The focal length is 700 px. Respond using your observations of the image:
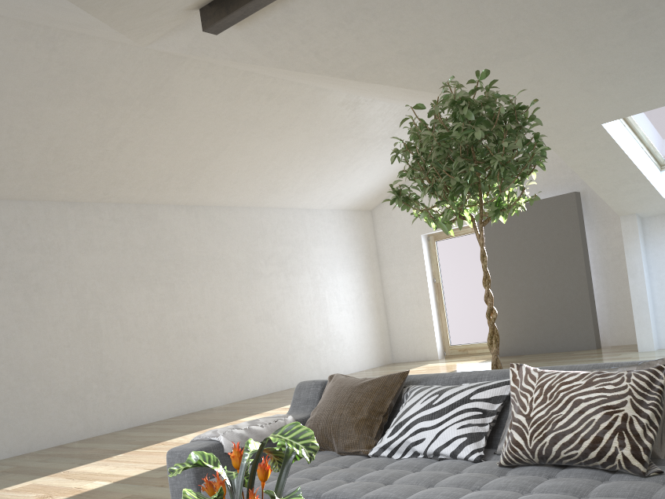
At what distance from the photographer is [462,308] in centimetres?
1167

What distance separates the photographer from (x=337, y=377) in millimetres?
3274

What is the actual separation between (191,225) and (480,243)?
6.86m

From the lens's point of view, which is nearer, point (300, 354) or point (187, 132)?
point (187, 132)

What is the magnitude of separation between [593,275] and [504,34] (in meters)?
5.12

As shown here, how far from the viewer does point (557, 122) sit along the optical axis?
7.00 meters

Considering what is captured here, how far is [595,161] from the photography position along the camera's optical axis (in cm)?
758

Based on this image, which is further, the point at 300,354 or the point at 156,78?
the point at 300,354

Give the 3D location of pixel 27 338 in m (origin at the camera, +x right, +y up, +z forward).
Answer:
(-3.36, -0.98, 7.74)

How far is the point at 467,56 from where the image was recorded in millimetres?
6245

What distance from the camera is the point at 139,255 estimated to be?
353 inches

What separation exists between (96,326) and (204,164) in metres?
2.39

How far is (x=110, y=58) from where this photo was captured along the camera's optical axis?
666cm

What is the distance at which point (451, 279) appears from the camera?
38.7 ft

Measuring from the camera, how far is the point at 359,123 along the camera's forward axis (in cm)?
966

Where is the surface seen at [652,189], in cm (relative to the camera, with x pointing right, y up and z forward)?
(367, 68, 799)

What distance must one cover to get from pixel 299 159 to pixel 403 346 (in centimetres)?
419

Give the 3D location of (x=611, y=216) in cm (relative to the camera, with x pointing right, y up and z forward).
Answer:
(393, 46, 979)

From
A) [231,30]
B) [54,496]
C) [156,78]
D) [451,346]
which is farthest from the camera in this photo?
[451,346]

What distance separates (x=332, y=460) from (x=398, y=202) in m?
1.24

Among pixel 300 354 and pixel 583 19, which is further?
pixel 300 354

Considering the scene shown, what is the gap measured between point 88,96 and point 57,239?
2013 millimetres

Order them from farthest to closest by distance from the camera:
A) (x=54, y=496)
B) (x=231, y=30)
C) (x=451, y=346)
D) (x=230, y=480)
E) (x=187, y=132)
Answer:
(x=451, y=346), (x=187, y=132), (x=231, y=30), (x=54, y=496), (x=230, y=480)
